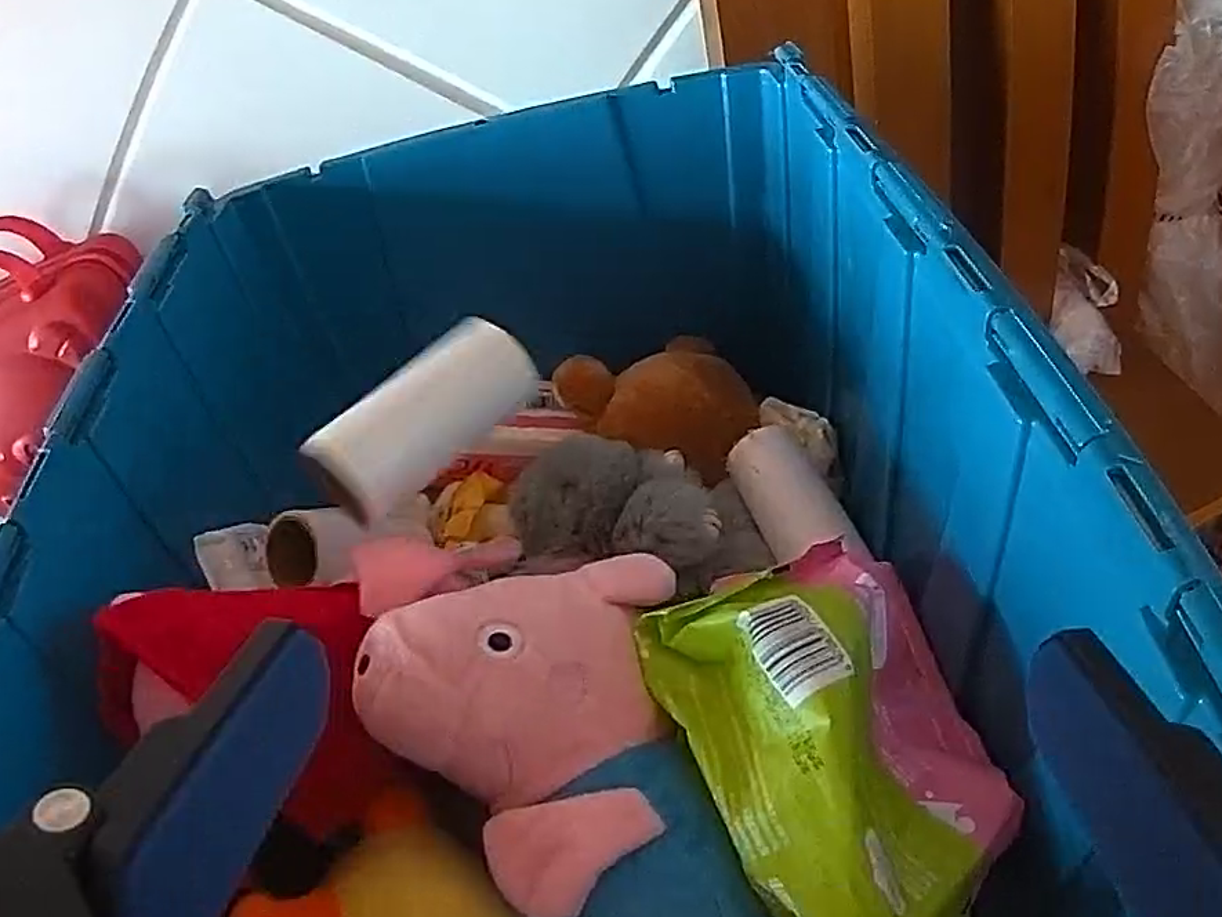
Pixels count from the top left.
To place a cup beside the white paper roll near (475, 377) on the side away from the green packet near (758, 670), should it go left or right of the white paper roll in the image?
left

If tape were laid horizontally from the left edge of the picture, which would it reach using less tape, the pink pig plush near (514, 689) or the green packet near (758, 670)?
the pink pig plush

